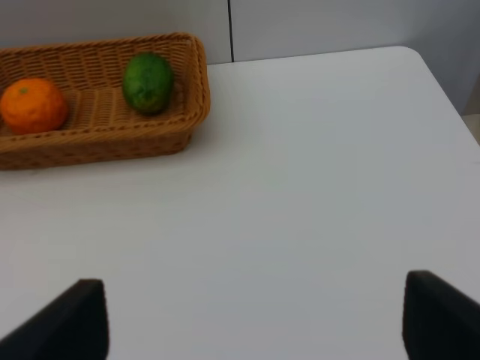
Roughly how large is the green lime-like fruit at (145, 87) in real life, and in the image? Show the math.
Real span ≈ 6.6 cm
Endpoints: (138, 111), (157, 54)
Apparent span = √((157 - 138)² + (111 - 54)²) = 60 px
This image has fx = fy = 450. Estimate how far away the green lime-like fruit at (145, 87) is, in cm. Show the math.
Distance from the camera = focal length × real span / apparent span = 450 × 6.6 / 60 = 49.5 cm
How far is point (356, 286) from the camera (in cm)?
37.9
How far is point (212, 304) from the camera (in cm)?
37.8
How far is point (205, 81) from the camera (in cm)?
49.7
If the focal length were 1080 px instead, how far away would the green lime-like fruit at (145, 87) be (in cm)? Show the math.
Distance from the camera = focal length × real span / apparent span = 1080 × 6.6 / 60 = 118.8 cm
